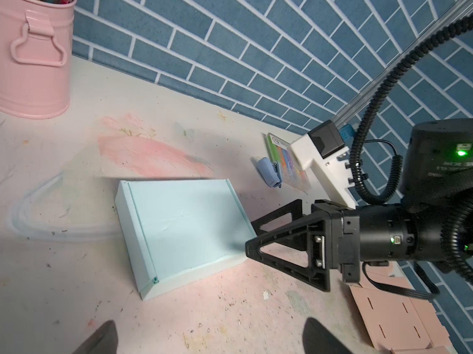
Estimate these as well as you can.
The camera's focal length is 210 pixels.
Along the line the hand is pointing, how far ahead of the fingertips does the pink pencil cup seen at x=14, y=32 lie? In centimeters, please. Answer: 17.2 centimeters.
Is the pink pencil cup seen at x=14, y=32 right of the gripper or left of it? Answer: Left.
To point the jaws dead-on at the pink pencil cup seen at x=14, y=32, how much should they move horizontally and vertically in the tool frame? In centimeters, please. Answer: Left by 16.7 centimeters; up by 13.1 centimeters.
